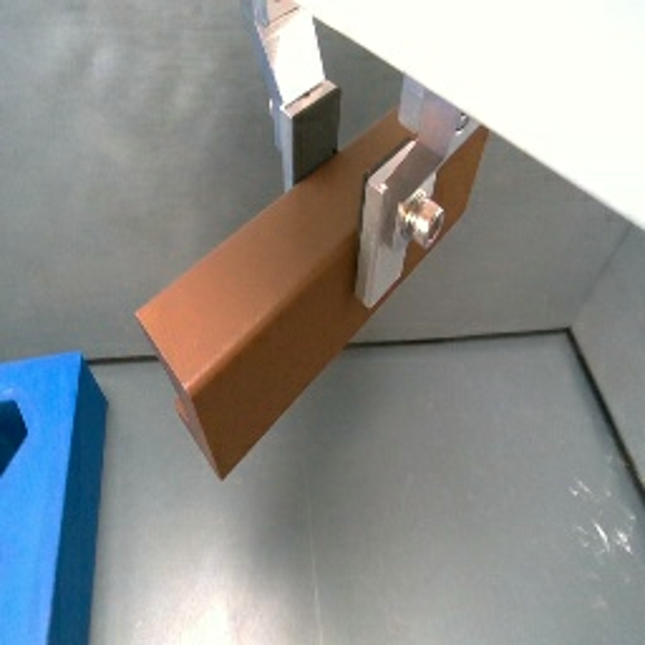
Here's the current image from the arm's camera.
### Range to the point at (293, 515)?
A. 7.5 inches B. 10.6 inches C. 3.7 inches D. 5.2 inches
B. 10.6 inches

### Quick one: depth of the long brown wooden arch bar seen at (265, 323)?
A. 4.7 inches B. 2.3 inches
A. 4.7 inches

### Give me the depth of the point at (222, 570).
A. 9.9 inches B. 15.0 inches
A. 9.9 inches

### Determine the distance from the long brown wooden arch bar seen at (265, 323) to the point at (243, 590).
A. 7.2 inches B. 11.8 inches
A. 7.2 inches

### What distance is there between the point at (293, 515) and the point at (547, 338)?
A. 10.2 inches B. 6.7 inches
A. 10.2 inches

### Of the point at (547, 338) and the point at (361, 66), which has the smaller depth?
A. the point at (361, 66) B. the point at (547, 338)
A. the point at (361, 66)

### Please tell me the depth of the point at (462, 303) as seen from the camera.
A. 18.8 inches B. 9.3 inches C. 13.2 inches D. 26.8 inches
C. 13.2 inches

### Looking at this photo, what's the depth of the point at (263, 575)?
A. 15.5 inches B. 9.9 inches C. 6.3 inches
B. 9.9 inches

